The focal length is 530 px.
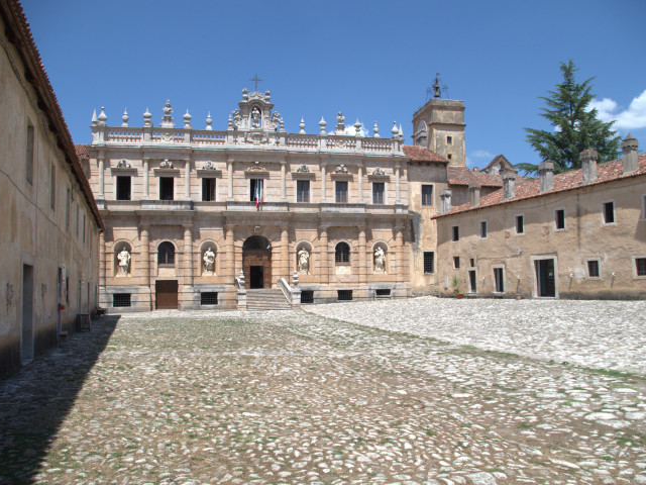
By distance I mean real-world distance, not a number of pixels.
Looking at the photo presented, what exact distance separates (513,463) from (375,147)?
3479 cm

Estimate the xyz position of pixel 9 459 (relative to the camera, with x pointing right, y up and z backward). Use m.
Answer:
(-2.90, -2.00, -4.98)

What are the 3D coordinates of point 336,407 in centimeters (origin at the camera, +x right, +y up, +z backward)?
(18, -215, -692)

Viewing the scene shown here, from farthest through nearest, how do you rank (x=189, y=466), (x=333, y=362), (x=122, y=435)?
(x=333, y=362)
(x=122, y=435)
(x=189, y=466)

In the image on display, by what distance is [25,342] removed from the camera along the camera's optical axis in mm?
11041

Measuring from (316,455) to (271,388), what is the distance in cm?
317

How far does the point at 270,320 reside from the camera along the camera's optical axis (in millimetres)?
22359

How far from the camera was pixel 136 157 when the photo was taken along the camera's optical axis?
1374 inches

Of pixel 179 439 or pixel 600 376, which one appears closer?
pixel 179 439

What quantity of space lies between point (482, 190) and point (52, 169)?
107ft

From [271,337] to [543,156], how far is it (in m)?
36.9

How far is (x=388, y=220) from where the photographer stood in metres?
37.8

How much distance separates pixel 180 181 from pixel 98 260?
7.24 meters

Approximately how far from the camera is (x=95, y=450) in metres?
5.29

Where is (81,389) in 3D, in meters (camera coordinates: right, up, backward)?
(-3.66, -2.23, -8.13)

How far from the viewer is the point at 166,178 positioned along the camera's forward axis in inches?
1393

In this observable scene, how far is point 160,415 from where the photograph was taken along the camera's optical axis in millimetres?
6567

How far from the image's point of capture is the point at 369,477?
4521 millimetres

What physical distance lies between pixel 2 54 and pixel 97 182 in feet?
88.8

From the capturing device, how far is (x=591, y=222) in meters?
26.7

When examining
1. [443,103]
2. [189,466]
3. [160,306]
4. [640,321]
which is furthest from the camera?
[443,103]

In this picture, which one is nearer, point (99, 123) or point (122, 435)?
point (122, 435)
